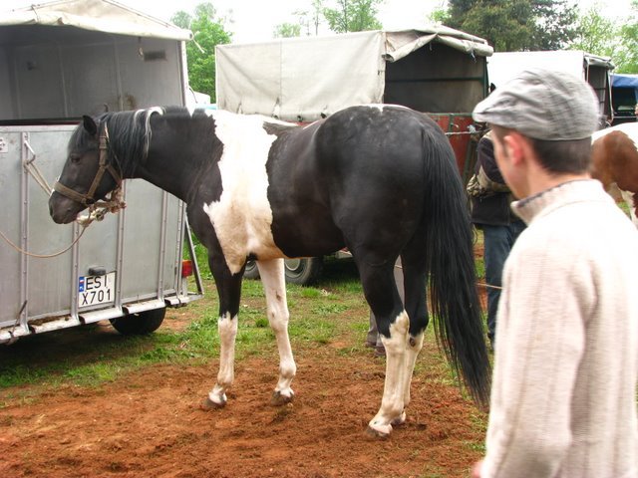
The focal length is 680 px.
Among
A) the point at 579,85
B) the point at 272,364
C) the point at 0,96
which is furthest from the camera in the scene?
the point at 0,96

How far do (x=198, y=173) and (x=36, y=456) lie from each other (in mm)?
2055

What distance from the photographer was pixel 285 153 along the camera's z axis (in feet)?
14.1

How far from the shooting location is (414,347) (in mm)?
4285

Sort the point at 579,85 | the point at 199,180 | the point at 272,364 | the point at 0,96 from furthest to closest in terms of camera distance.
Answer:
1. the point at 0,96
2. the point at 272,364
3. the point at 199,180
4. the point at 579,85

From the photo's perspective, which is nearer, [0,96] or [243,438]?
[243,438]

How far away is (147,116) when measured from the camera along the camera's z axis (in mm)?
4852

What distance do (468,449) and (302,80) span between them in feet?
21.8

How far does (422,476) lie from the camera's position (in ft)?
11.7

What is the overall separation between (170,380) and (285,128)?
222 centimetres

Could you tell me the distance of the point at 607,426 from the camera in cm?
125

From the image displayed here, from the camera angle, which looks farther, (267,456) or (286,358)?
(286,358)

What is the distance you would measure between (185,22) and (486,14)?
52724mm

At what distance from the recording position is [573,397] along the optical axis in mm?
1247

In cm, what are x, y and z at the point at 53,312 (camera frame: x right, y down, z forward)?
(-211, 58, 539)

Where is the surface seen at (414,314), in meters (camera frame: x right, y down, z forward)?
(0.60, 0.48, 4.29)

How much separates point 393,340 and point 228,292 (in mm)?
1279

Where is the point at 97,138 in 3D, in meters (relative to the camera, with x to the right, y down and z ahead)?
(-1.57, -0.71, 4.80)

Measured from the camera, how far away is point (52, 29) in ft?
22.6

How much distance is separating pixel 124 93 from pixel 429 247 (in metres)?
3.89

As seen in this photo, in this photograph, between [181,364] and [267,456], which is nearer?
[267,456]

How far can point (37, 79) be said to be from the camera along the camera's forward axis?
24.0ft

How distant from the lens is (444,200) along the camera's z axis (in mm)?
3863
